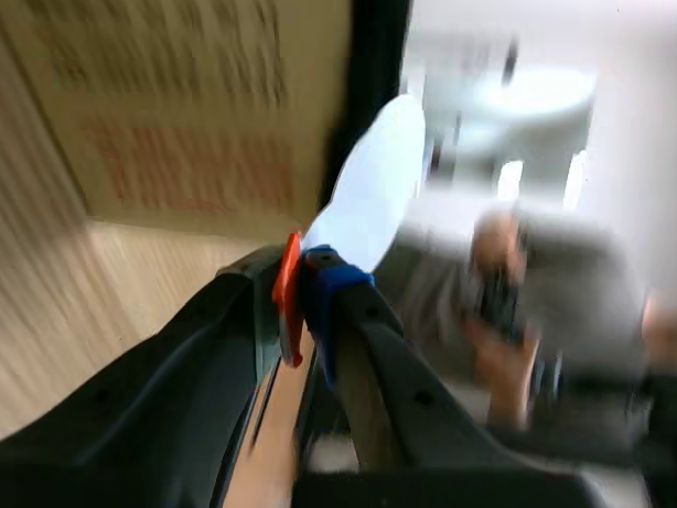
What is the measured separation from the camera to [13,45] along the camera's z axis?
4.96 inches

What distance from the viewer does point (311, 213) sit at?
0.456 feet

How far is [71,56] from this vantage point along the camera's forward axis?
124 mm

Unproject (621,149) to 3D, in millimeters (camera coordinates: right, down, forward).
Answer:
(1423, -528, 2133)

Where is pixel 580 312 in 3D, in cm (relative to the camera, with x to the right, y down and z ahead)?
(50.3, 12.2, 89.0)

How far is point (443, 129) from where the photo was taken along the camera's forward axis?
243.3 cm

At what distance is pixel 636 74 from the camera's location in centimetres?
207.7

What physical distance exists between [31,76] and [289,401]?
480 millimetres

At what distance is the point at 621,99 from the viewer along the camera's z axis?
2107 millimetres

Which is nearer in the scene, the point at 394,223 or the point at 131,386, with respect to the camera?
the point at 131,386

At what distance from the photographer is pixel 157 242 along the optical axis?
0.225 meters

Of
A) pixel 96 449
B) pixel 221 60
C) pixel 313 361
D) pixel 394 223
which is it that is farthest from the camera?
pixel 313 361

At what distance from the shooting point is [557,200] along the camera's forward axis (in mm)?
2292

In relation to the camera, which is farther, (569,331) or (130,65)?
(569,331)

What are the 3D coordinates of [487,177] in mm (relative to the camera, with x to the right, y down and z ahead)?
(825, -421, 2369)

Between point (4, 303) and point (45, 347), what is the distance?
0.092 ft

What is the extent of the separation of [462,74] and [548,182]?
74.7 centimetres

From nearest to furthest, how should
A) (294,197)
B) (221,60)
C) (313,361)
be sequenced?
(221,60) → (294,197) → (313,361)

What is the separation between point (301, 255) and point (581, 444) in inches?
31.13

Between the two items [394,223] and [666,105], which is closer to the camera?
[394,223]

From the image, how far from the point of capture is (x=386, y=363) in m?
0.074

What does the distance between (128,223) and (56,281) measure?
0.036m

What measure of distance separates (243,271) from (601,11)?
2349 millimetres
